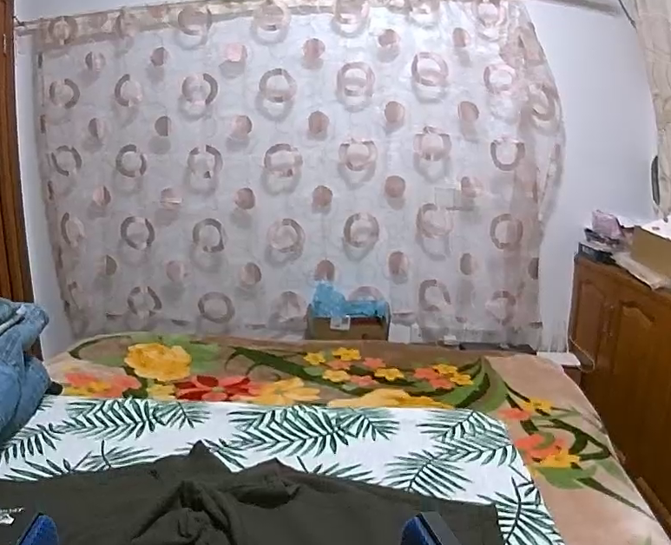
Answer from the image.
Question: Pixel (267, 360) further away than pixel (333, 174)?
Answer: No

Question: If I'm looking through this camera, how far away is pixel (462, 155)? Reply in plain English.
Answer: I'd estimate 2.15 m.

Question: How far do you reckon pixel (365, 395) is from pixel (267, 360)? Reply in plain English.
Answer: About 0.34 m.

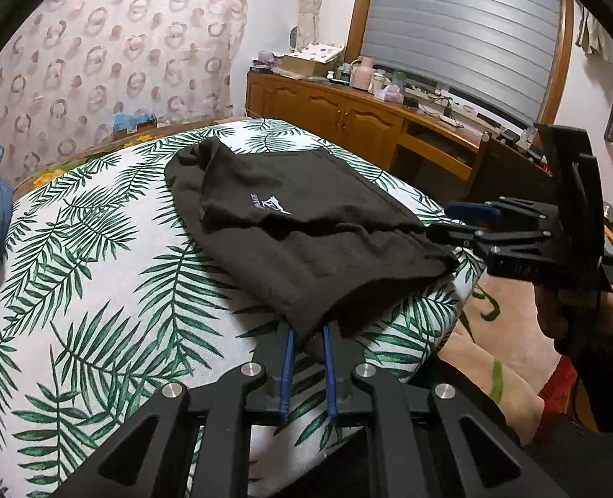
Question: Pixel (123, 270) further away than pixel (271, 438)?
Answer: Yes

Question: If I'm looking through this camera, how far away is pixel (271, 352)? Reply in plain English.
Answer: I'd estimate 0.09 m.

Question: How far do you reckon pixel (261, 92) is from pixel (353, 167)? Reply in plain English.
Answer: About 1.90 m.

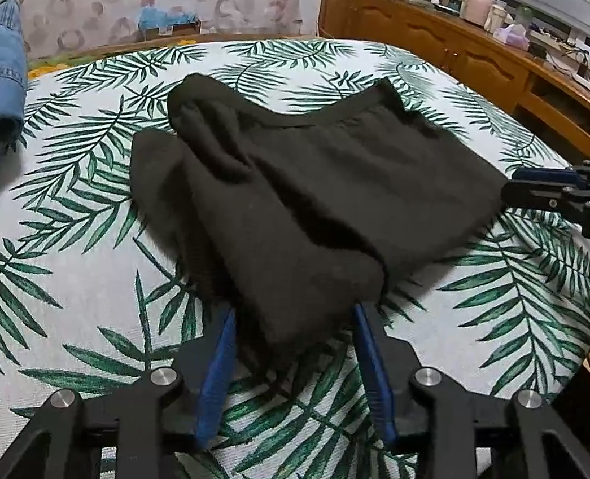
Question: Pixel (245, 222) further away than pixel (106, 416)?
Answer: Yes

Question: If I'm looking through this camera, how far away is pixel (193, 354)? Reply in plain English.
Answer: I'd estimate 0.09 m.

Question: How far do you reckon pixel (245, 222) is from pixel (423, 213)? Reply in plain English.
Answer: About 0.09 m.

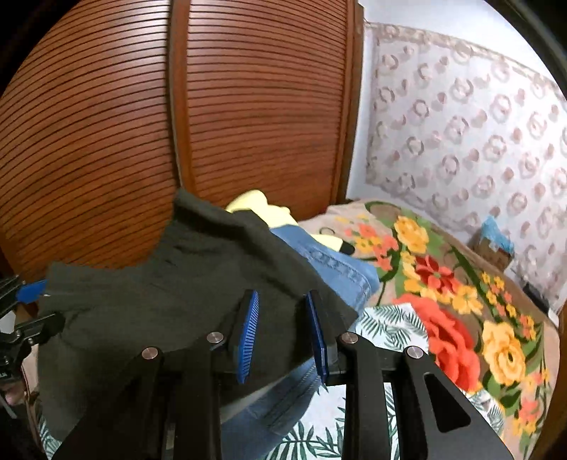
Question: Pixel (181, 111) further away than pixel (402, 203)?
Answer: No

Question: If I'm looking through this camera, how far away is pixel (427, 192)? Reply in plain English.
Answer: I'd estimate 1.44 m.

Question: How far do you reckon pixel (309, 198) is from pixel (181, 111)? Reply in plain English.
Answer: About 0.70 m.

